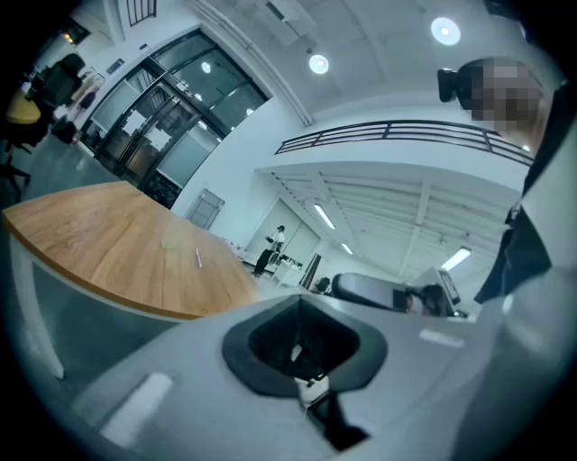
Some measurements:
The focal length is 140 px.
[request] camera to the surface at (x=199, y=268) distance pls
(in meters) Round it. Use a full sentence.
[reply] Seen from the camera, the surface at (x=199, y=268) lies at a depth of 0.48m.
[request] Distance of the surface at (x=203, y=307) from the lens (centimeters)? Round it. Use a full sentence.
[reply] The surface at (x=203, y=307) lies at roughly 31cm from the camera.
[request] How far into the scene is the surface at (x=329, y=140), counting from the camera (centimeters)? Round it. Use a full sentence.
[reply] The distance from the camera to the surface at (x=329, y=140) is 228cm.
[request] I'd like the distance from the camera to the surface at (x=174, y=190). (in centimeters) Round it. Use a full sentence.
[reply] The depth of the surface at (x=174, y=190) is 245cm.
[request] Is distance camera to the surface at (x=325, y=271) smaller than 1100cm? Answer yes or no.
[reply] Yes
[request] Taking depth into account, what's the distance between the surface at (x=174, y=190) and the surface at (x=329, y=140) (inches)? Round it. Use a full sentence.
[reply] The actual distance between the surface at (x=174, y=190) and the surface at (x=329, y=140) is close to 137in.
